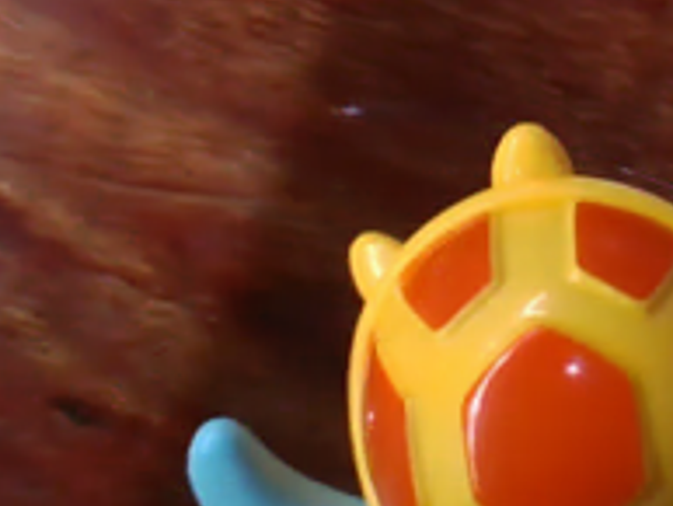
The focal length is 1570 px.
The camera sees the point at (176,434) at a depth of 0.519 m.
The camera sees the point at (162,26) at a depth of 0.517 m.
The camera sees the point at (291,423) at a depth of 0.512 m.
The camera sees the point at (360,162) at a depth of 0.505 m.
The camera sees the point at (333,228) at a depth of 0.508 m.
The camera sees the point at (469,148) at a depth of 0.498 m.
